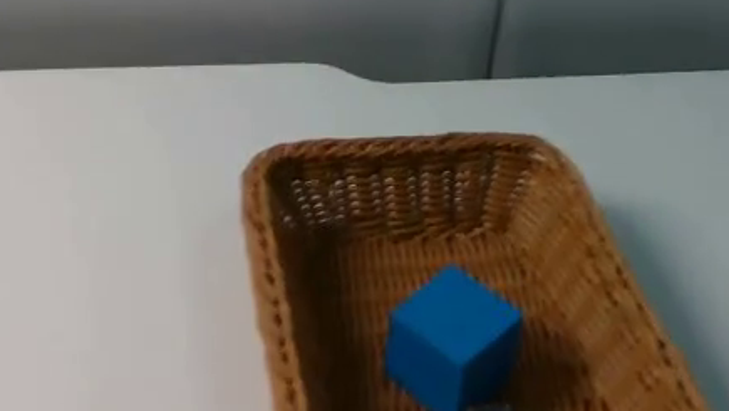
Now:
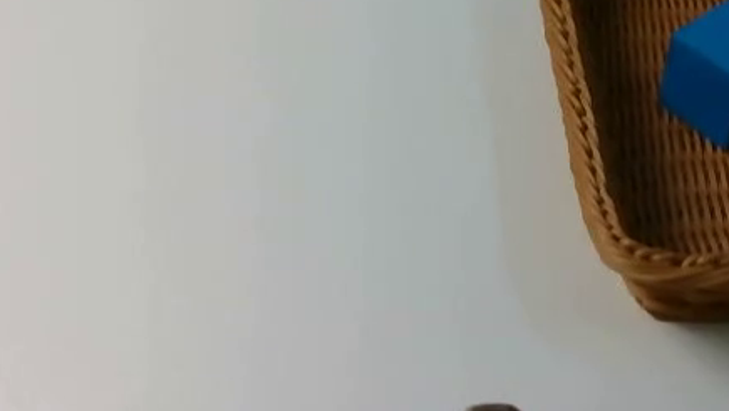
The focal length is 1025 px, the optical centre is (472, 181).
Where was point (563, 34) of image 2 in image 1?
[277, 319]
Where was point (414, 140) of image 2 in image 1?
out of view
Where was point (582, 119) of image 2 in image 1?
out of view
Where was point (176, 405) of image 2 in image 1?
out of view
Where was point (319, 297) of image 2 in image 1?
out of view
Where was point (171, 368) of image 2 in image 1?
out of view
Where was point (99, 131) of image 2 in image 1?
out of view
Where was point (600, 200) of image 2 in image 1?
out of view
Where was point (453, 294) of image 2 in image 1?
out of view
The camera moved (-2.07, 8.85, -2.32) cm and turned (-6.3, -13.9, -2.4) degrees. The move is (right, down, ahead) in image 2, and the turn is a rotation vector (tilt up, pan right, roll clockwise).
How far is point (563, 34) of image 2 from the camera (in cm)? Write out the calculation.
Same point in image 1: (277, 319)
Lens distortion: small
Corrected for the turn = (277, 319) rotated by (6.3, 13.9, 2.4) degrees = (526, 201)
Parallax in y = 201 − 34 = 167 px
Pixels from centre = 201 − 181 = 20 px
Depth = (focal length × move down − pixels from centre × move ahead) ÷ parallax = (1025 × 8.85 − 20 × (-2.32)) ÷ 167 = (9071.25 − (-46.4)) ÷ 167 = 9117.65 ÷ 167 = 54.6 cm
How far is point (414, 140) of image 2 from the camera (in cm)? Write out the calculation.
Same point in image 1: out of view, so can't triangulate
Estimated depth ≈ 57.6 cm
